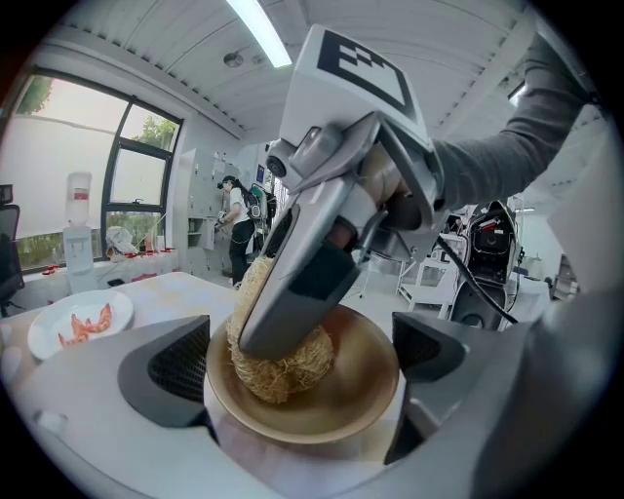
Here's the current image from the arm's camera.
Pick the nearer of point (213, 291) and point (388, 292).
a) point (388, 292)
b) point (213, 291)
Answer:
b) point (213, 291)
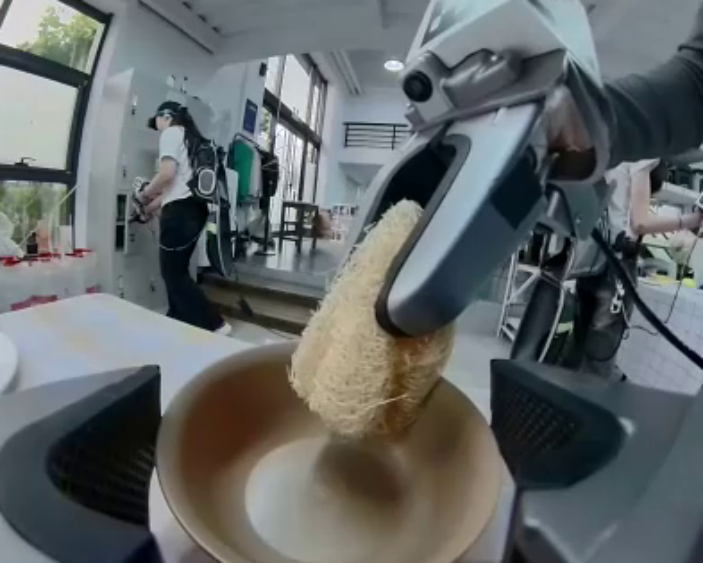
Pick the nearer of point (442, 233) and point (219, 79).
a) point (442, 233)
b) point (219, 79)
Answer:
a) point (442, 233)
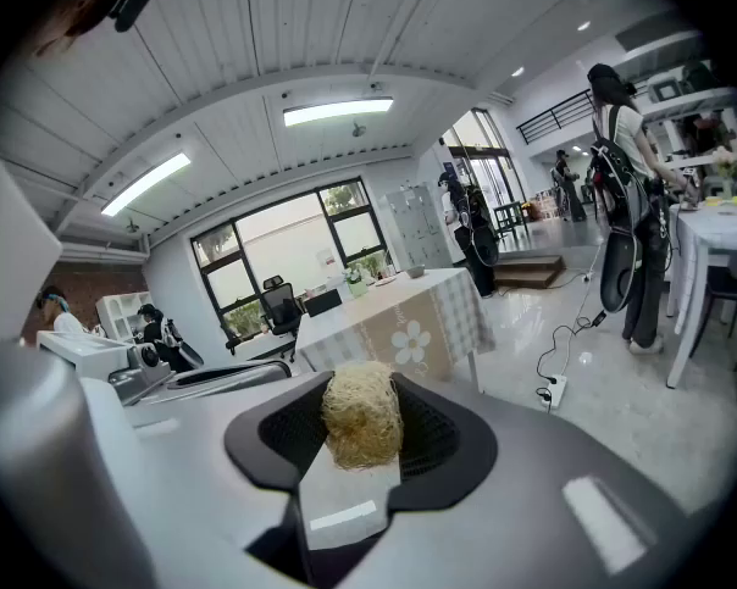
Pick the nearer of the table at (395, 318) and point (212, 353).
a) the table at (395, 318)
b) point (212, 353)
Answer:
a) the table at (395, 318)
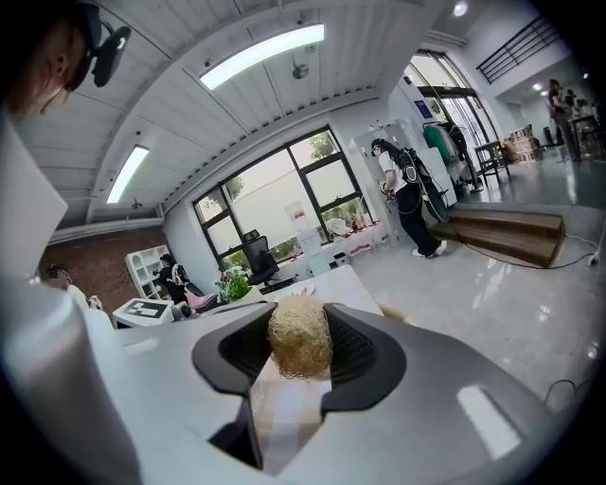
Pick the nearer of point (299, 351) and point (412, 179).
a) point (412, 179)
b) point (299, 351)
Answer:
b) point (299, 351)
